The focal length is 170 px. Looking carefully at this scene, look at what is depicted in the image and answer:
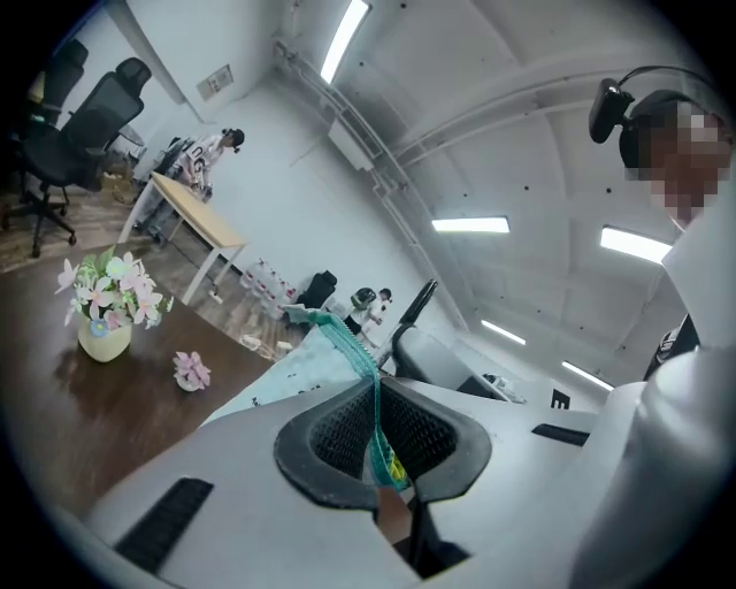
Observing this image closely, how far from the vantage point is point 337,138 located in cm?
230.4

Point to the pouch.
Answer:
[301,374]

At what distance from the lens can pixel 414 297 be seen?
4414 millimetres

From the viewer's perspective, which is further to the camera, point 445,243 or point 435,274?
point 435,274

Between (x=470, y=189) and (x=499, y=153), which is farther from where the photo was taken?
(x=470, y=189)

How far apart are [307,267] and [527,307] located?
5.126 metres

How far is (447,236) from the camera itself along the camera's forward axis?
3.858 meters

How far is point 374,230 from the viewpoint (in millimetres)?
3472

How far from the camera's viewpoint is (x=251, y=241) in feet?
8.445

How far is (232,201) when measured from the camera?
2.238 meters

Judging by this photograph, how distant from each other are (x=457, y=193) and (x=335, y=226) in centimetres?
229.8

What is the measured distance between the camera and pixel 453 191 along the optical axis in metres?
2.671

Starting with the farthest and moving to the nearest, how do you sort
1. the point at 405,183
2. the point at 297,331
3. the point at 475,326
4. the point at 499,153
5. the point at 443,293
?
the point at 475,326
the point at 443,293
the point at 297,331
the point at 405,183
the point at 499,153

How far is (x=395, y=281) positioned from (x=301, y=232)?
7.389ft

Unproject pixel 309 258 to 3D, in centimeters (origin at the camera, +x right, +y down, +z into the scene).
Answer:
(-118.9, -66.5, 309.4)

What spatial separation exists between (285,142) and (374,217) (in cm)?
220.2

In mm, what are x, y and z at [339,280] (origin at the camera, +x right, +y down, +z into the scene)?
(-687, -280, 3462)

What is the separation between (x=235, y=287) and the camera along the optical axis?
7.302 ft
